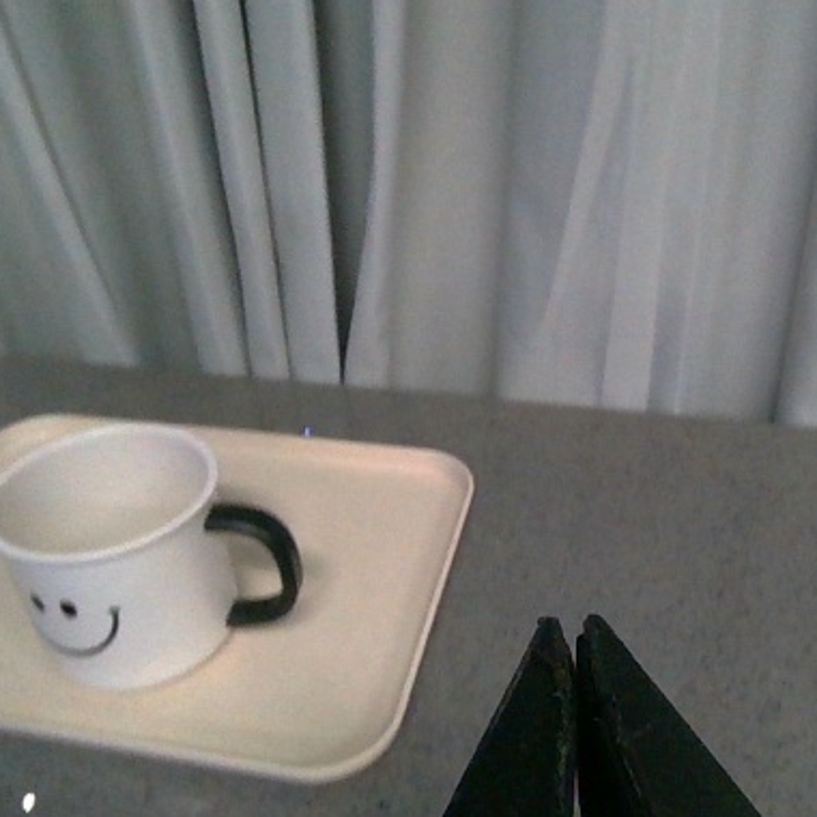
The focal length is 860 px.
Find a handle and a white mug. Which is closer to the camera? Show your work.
Handle: pixel (248, 521), depth ≈ 35.2 cm
White mug: pixel (104, 517), depth ≈ 38.9 cm
Compare the depths: 35.2 < 38.9
Closer to the camera: handle
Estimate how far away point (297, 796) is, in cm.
32.9
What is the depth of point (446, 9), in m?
0.45
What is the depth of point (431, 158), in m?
0.50
